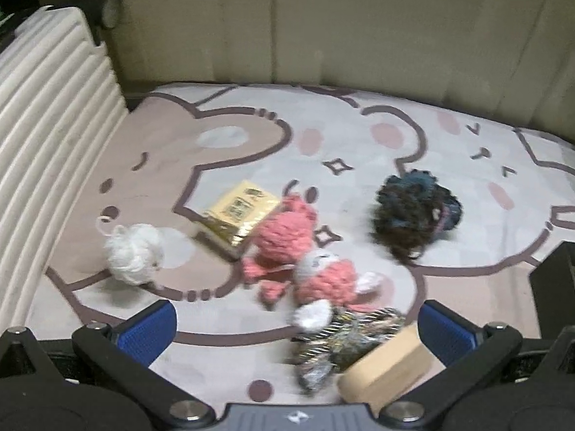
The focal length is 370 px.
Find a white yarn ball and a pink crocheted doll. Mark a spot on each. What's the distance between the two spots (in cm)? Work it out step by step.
White yarn ball: at (135, 248), depth ≈ 31.3 cm
Pink crocheted doll: at (326, 281), depth ≈ 30.0 cm
Gap in the image plane ≈ 17.4 cm
Depth gap = 31.3 - 30.0 = 1.3 cm
Total distance = √(gap in the image plane² + depth gap²) = √(17.4² + 1.3²) = 17.4 cm
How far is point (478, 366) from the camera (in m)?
0.073
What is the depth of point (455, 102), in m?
0.507
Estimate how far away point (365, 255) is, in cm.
37.1
